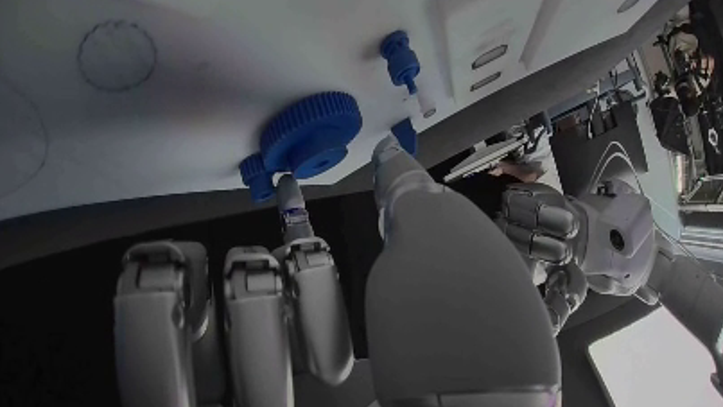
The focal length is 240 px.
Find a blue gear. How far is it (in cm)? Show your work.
Position in the image: (309, 135)
Endpoints: (264, 160), (360, 112)
Span in the image = √((360 − 264)² + (160 − 112)²) = 107 px
Real span ≈ 5.4 cm
Distance = focal length × real span / span in the image = 240 × 5.4 / 107 = 12.1 cm
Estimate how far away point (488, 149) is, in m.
1.34
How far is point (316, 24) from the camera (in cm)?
6.9
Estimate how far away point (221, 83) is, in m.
0.07
